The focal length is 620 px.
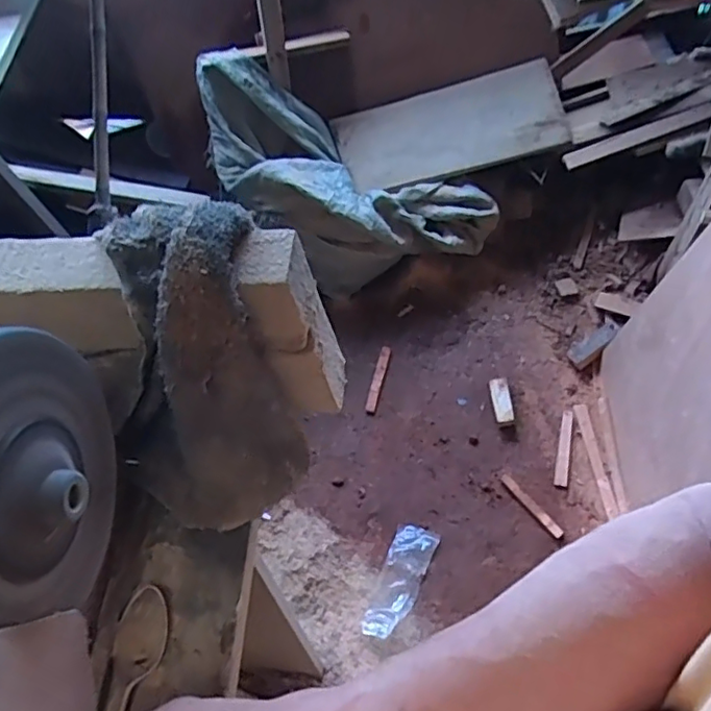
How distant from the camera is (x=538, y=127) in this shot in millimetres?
1564

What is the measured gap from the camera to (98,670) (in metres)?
0.38

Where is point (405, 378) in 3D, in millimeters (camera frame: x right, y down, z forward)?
(128, 61, 1603)

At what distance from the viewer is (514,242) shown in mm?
1697

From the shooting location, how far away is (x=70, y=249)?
0.39 m

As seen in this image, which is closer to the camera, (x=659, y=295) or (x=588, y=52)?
(x=659, y=295)

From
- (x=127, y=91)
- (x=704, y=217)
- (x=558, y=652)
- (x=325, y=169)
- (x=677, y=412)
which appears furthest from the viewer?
(x=127, y=91)

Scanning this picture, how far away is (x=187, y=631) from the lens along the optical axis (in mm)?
404

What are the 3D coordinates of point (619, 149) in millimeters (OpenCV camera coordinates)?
(643, -501, 1509)

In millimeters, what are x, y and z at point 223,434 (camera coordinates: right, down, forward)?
(-81, 48, 382)

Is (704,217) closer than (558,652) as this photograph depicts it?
No

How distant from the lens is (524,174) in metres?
1.59

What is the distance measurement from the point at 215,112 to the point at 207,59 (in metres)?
0.12

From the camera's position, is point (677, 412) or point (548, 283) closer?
point (677, 412)

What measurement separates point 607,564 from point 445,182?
138.1 centimetres

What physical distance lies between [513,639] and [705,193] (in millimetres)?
1328

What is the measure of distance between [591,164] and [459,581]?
104.5 centimetres

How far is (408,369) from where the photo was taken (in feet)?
5.30

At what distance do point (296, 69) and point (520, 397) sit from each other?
3.246 feet

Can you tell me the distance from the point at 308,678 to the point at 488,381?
0.79 metres

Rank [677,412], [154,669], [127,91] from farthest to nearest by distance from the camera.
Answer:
[127,91] > [677,412] > [154,669]

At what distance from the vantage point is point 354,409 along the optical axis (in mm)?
1571

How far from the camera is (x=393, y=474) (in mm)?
1468
